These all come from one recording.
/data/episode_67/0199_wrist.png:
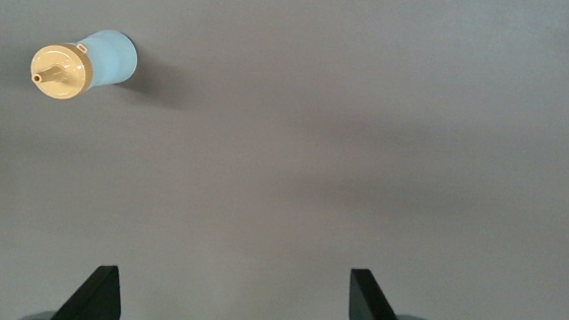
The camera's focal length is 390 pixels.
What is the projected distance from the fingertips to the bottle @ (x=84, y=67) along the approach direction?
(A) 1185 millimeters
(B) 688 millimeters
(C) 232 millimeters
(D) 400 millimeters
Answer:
C
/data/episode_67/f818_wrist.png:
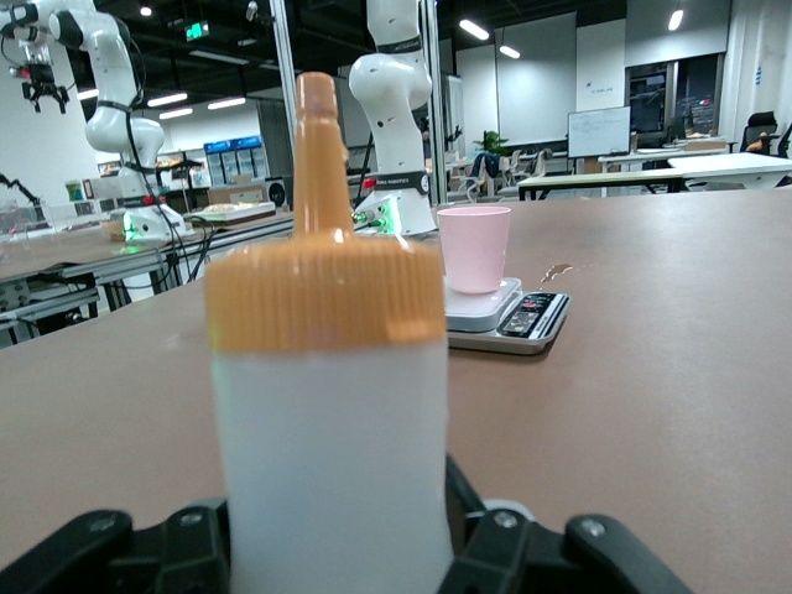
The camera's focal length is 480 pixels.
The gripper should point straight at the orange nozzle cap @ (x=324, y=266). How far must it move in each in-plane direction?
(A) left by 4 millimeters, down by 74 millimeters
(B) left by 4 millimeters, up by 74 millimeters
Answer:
B
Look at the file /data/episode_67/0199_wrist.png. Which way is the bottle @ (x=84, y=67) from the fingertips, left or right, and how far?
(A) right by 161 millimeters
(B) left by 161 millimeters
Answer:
B
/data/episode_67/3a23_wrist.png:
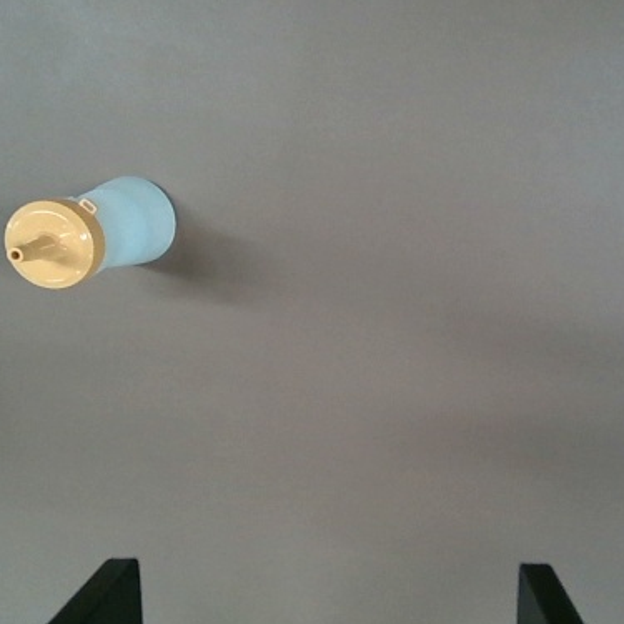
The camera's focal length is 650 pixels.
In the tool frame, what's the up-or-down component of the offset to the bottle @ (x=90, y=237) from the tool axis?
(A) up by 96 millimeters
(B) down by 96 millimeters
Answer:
A
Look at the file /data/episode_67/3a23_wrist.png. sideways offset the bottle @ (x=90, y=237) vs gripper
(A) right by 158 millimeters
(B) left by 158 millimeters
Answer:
B
